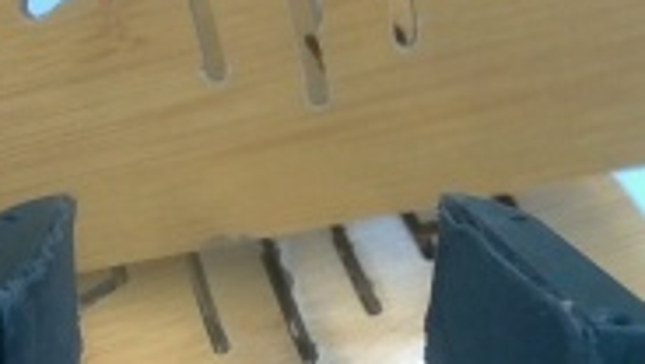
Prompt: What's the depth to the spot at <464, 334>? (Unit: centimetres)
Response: Maybe 11.6 centimetres.

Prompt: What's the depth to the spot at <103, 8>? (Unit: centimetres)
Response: Maybe 9.7 centimetres.

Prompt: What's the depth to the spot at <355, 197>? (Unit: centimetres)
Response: Maybe 11.5 centimetres.

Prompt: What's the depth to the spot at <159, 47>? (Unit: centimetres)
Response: Maybe 10.1 centimetres.

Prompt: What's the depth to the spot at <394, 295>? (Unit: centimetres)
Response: Maybe 14.9 centimetres.

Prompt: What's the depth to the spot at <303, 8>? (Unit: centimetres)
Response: Maybe 10.1 centimetres.

